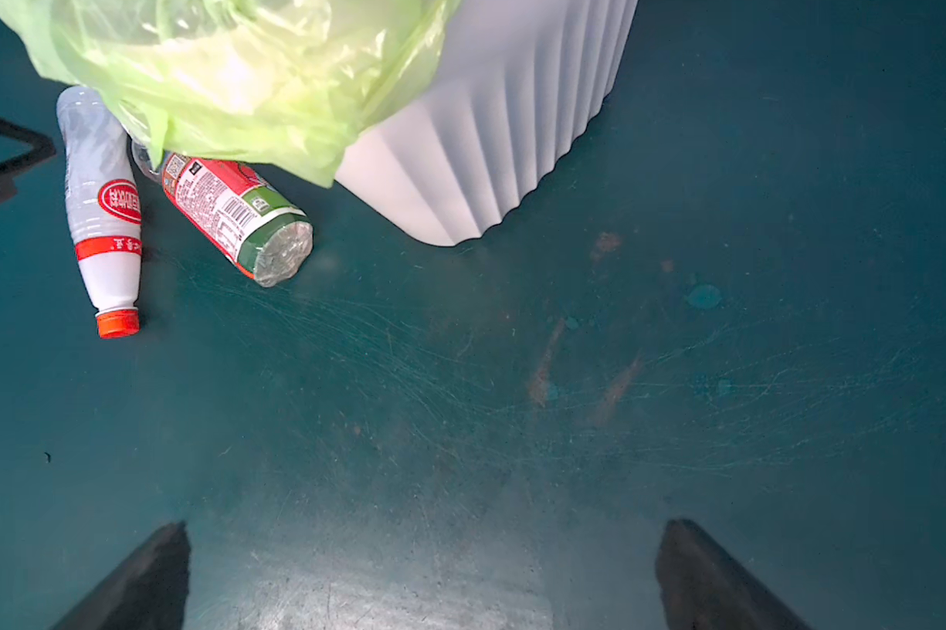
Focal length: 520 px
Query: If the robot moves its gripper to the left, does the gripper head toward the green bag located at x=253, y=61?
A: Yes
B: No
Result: A: Yes
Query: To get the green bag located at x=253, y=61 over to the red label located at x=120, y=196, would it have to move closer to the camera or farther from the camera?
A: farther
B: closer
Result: A: farther
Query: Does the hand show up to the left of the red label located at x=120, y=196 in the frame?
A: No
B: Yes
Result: A: No
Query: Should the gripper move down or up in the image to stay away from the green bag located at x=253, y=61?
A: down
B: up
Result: A: down
